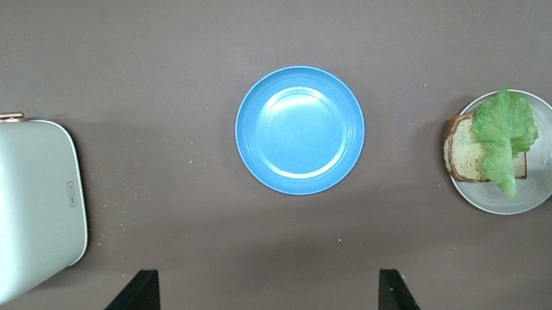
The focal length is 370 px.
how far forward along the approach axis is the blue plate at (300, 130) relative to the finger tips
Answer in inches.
17.0in
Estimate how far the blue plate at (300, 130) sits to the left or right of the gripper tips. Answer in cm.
Right by 2.1cm
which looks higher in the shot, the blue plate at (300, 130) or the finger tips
The blue plate at (300, 130)
